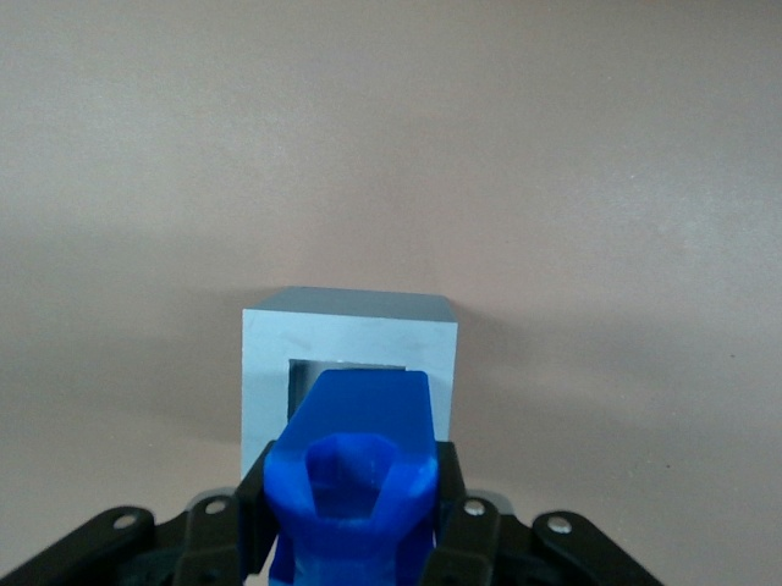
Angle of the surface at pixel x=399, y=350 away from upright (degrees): 88°
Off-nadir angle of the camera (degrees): 8°
